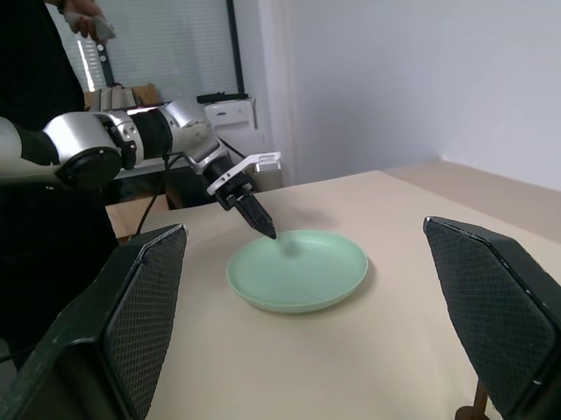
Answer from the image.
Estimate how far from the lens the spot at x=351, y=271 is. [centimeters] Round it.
It's roughly 44 centimeters from the lens.
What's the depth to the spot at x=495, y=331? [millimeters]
The depth is 71 millimeters.
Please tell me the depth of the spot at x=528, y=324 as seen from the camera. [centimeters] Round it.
It's 6 centimeters away.
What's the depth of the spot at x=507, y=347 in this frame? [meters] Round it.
Maybe 0.07 meters.
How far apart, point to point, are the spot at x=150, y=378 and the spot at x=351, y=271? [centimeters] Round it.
Around 39 centimeters.
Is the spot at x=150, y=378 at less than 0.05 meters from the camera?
No
